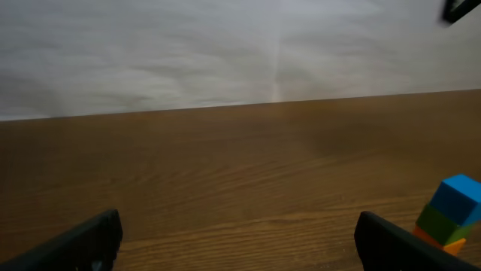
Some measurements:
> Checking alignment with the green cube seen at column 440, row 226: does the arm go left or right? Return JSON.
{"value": "right"}
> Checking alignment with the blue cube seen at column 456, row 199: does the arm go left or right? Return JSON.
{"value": "right"}
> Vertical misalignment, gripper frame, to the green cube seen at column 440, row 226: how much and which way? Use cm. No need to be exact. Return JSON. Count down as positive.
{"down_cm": 9}
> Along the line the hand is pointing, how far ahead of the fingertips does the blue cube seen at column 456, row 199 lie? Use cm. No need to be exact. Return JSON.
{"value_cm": 9}
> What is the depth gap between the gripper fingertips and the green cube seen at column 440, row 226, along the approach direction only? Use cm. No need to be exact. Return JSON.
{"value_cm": 9}
